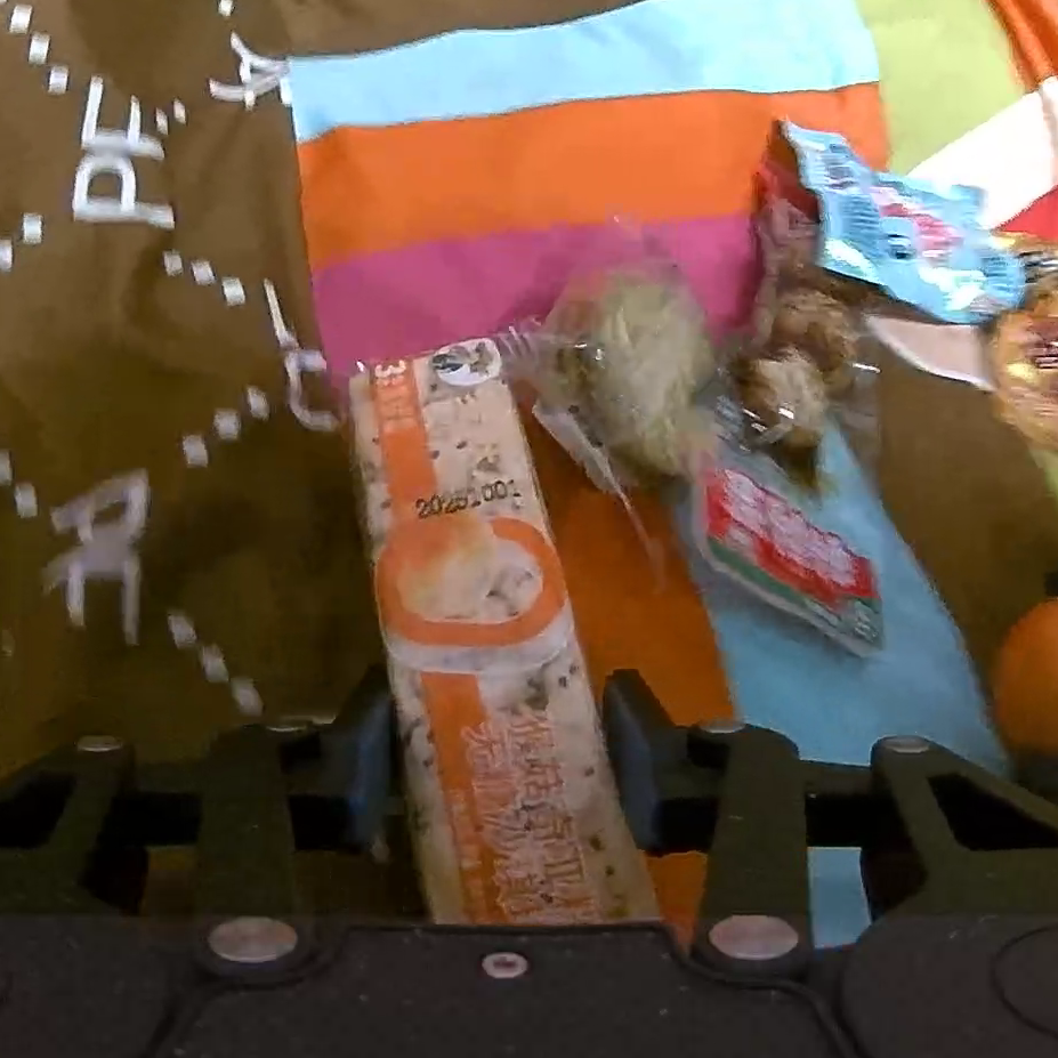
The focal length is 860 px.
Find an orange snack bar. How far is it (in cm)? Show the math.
Position in the image: (467, 580)
Edge pixels: (389, 677), (575, 624)
Size in the image = √((575 − 389)² + (677 − 624)²) = 193 px
Actual size ≈ 3.2 cm
Depth = focal length × actual size ÷ size in the image = 860 × 3.2 ÷ 193 = 14.3 cm
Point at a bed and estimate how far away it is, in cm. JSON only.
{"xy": [554, 182], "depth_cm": 22.6}
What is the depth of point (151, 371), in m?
0.171
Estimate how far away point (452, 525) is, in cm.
14.9
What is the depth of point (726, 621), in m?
0.193
